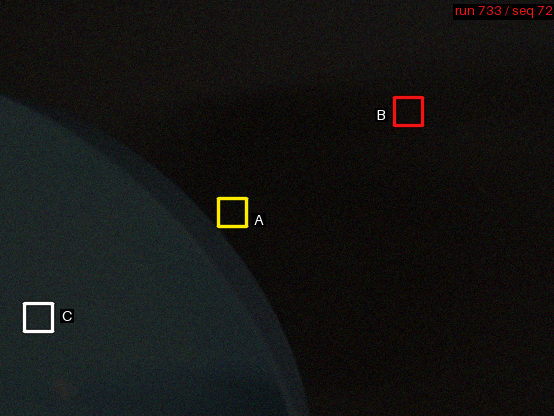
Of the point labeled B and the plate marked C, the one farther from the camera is the point labeled B.
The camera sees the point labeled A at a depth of 37.5 cm.
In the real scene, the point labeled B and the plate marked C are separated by 21.9 cm, point to point.
